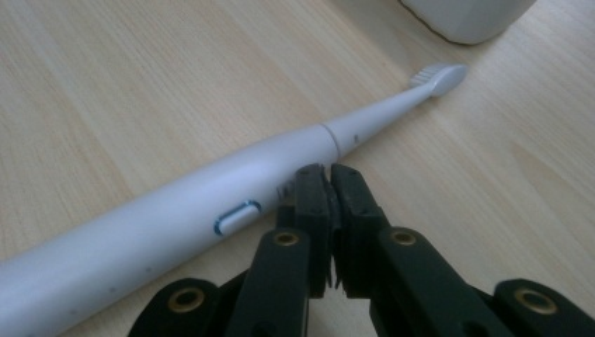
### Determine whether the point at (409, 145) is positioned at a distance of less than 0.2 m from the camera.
yes

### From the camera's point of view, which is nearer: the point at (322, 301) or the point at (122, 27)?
the point at (322, 301)

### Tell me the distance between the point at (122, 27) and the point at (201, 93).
0.05 m

